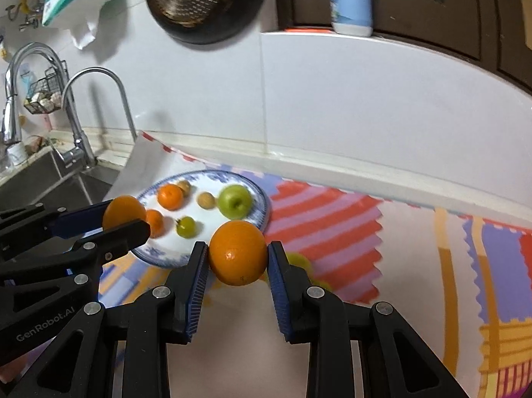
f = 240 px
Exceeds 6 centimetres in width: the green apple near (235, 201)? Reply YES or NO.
NO.
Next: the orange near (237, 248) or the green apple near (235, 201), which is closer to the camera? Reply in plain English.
For the orange near (237, 248) versus the green apple near (235, 201), closer to the camera is the orange.
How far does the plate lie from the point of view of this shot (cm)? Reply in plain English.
Measured from the camera, the plate is 29.4 centimetres away.
